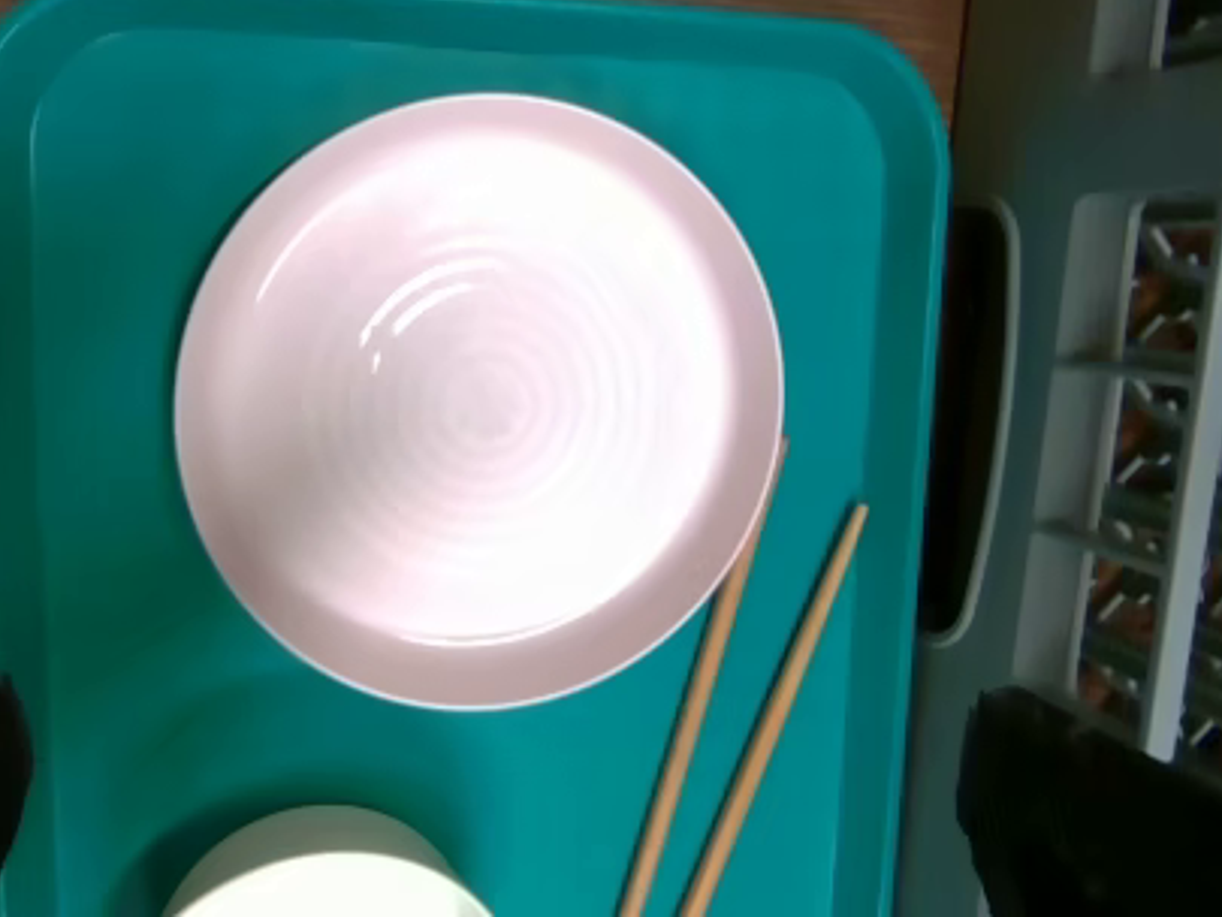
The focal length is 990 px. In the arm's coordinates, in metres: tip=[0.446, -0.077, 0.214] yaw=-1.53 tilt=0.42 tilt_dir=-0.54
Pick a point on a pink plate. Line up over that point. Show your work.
Pink plate: pixel (478, 387)
Spot straight below the gripper: (329, 414)
Error right in the image ≈ 0.046 m
Error up in the image ≈ 0.008 m
Image right, in the arm's axes = (cos(yaw), sin(yaw)) = (cos(-1.53), sin(-1.53)) = (0.041, -0.999)
Image up, in the arm's axes = (-sin(yaw), cos(yaw)) = (0.999, 0.041)
Move = error right × image right + error up × image up = 0.046 × (0.041, -0.999) + 0.008 × (0.999, 0.041) = (0.010, -0.046) m
Goal = tip + move = (0.446, -0.077) + (0.010, -0.046) = (0.456, -0.123) m
Distance to move = √(0.010² + (-0.046)²) = 0.047 m
Already lined up (within 0.02 m)? 0.047 ≥ 0.02, so no
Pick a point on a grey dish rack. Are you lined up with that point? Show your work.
Grey dish rack: pixel (1196, 580)
Spot straight below the gripper: (329, 414)
Error right in the image ≈ 0.223 m
Error up in the image ≈ -0.037 m
Image right, in the arm's axes = (cos(yaw), sin(yaw)) = (cos(-1.53), sin(-1.53)) = (0.041, -0.999)
Image up, in the arm's axes = (-sin(yaw), cos(yaw)) = (0.999, 0.041)
Move = error right × image right + error up × image up = 0.223 × (0.041, -0.999) + (-0.037) × (0.999, 0.041) = (-0.028, -0.224) m
Goal = tip + move = (0.446, -0.077) + (-0.028, -0.224) = (0.418, -0.301) m
Distance to move = √((-0.028)² + (-0.224)²) = 0.226 m
Lined up (within 0.02 m)? 0.226 ≥ 0.02, so no
